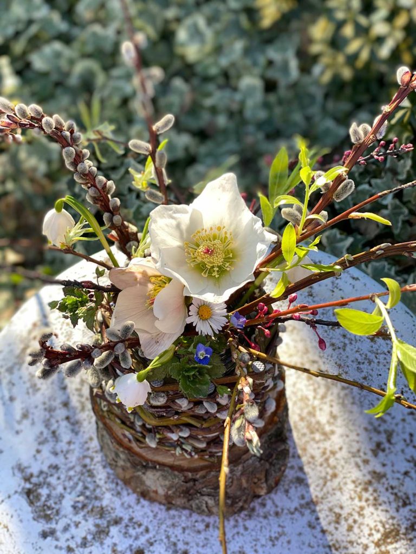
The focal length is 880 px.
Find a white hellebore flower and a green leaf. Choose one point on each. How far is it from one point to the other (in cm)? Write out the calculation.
White hellebore flower: pixel (209, 241), depth ≈ 48.8 cm
Green leaf: pixel (278, 175), depth ≈ 53.7 cm
Difference in the image plane ≈ 6.0 cm
Depth difference = 53.7 - 48.8 = 4.9 cm
Distance = √(difference in the image plane² + depth difference²) = √(6.0² + 4.9²) = 7.7 cm
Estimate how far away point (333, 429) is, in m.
0.623
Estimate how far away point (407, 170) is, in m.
0.683
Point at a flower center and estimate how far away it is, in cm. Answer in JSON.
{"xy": [210, 251], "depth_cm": 48.1}
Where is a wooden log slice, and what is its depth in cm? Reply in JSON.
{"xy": [195, 471], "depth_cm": 56.8}
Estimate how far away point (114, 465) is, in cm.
59.9
